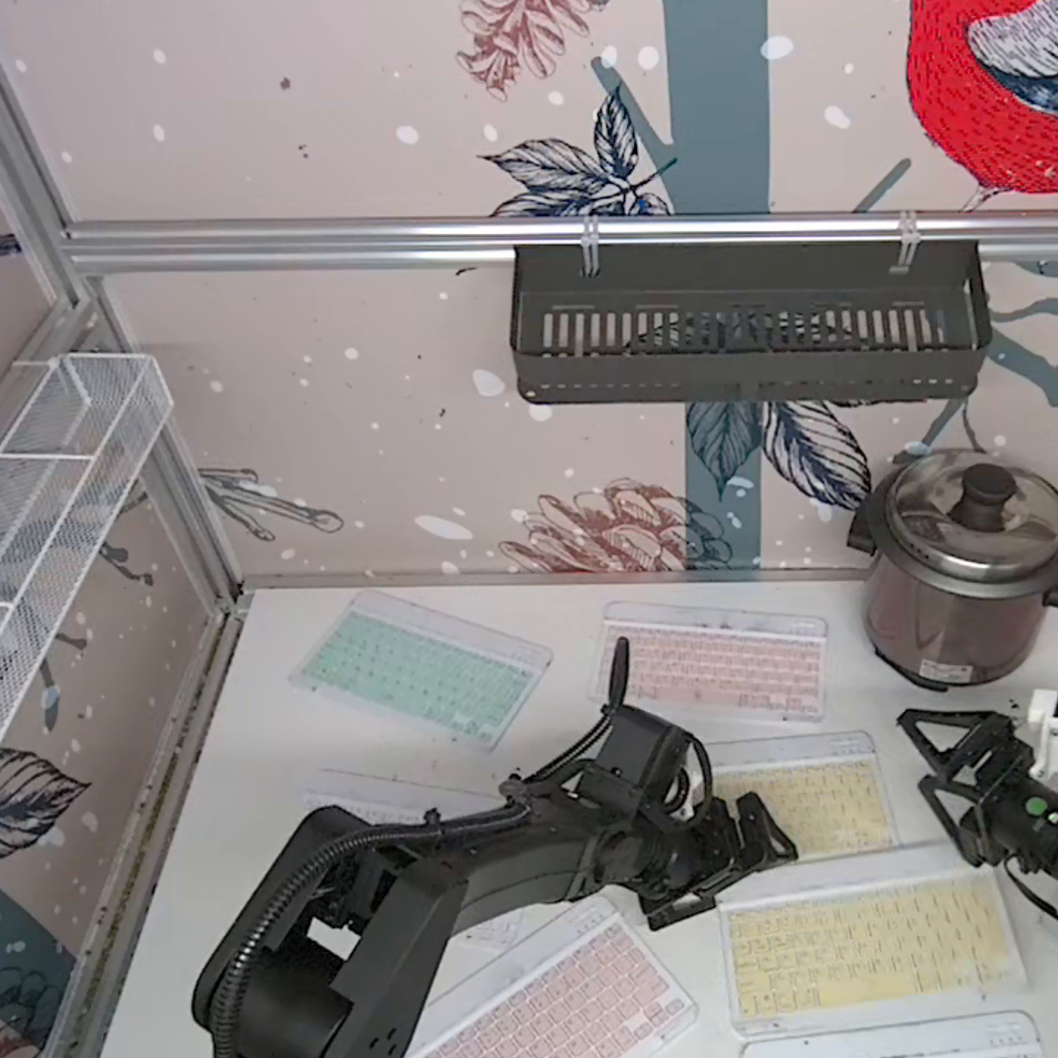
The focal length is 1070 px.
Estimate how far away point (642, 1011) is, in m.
0.906
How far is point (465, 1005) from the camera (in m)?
0.909
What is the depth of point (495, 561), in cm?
126.4
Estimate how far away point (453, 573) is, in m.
1.277
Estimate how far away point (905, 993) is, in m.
0.898
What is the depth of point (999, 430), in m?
1.141
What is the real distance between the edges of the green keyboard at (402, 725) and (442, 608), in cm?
15.2
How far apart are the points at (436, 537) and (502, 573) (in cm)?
8.8
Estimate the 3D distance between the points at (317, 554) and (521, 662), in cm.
30.2
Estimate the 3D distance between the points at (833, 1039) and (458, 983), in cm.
32.2
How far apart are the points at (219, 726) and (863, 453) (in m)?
0.745
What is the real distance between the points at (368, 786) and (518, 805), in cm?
41.8
